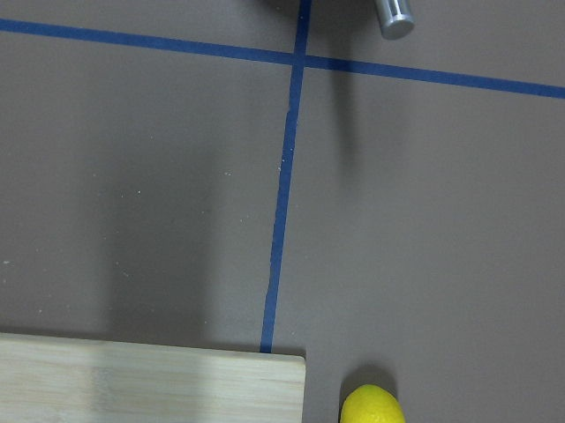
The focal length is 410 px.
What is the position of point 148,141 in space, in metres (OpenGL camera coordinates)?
(-0.116, 0.059, -0.351)

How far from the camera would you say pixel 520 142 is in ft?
1.175

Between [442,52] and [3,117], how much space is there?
1.249 feet

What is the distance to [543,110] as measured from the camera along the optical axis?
1.174 feet

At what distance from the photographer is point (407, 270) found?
1.179 feet

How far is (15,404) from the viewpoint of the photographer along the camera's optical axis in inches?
13.31

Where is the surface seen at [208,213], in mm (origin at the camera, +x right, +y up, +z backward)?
(-65, -3, -354)

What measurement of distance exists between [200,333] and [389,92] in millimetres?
267

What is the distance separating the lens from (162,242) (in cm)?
35.4

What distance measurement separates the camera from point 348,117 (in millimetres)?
354

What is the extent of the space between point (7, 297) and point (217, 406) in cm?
20.5

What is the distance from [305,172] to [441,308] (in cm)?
17.1

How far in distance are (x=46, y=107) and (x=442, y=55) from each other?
1.126 feet

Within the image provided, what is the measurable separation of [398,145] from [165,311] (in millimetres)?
249

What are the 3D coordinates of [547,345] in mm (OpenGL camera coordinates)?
(236, -122, -364)

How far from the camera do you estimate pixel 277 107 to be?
352 mm

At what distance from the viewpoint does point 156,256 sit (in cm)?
35.4

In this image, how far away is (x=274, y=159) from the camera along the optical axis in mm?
354
